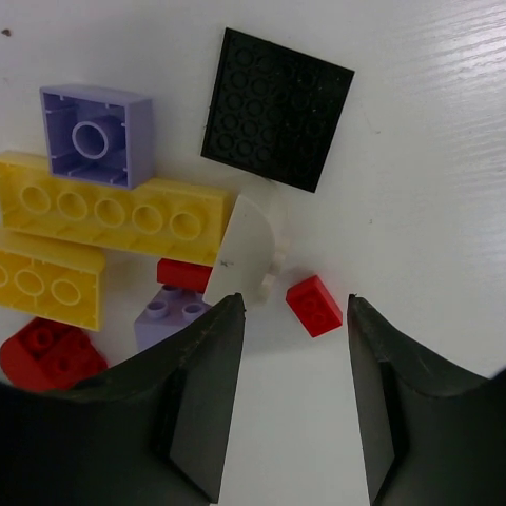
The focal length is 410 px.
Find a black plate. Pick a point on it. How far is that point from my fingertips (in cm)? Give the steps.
Where the fingertips would meet: at (294, 304), depth ≈ 14.9 cm
Black plate: at (278, 109), depth ≈ 15.2 cm
Ahead = object depth - fingertip depth = 15.2 - 14.9 = 0.3 cm
Right of the fingertips ≈ -0.6 cm
Down from the fingertips ≈ -7.2 cm
Distance = √(ahead² + right² + down²) = √(0.3² + (-0.6)² + (-7.2)²) = 7.2 cm
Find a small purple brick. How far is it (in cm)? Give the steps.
Pixel: (173, 314)
Opposite edges: (135, 334), (195, 292)
Size in pixels = √((195 - 135)² + (334 - 292)²) = 73 px
Physical size ≈ 3.0 cm
Depth = focal length · physical size / size in pixels = 410 · 3.0 / 73 = 16.8 cm
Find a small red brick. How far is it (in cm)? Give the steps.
Pixel: (314, 306)
Opposite edges: (298, 283), (331, 330)
Size in pixels = √((331 - 298)² + (330 - 283)²) = 57 px
Physical size ≈ 2.6 cm
Depth = focal length · physical size / size in pixels = 410 · 2.6 / 57 = 18.7 cm
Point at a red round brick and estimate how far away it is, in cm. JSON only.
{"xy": [51, 353], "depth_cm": 19.1}
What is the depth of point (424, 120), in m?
0.154
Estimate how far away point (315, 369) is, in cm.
20.9
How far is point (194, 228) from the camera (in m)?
0.170
